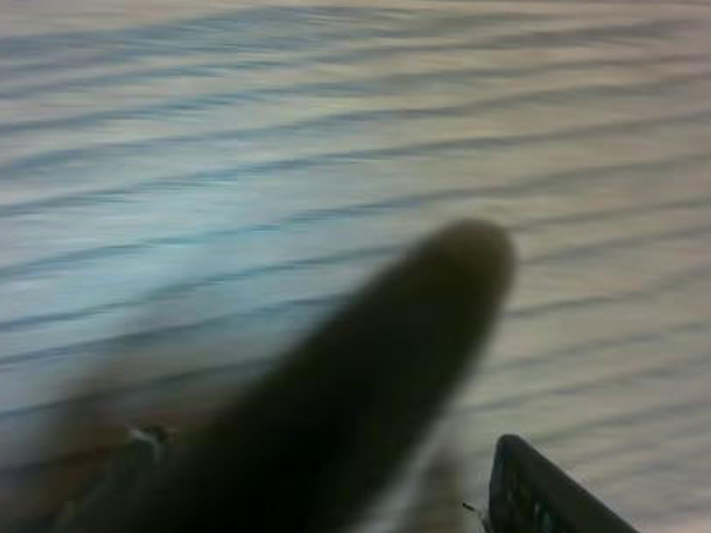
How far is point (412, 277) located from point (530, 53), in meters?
About 0.066 m.

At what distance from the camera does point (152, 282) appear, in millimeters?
About 107 mm.

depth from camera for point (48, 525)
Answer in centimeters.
About 9.5 cm.

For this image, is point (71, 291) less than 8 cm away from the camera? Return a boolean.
False

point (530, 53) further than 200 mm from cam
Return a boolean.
False

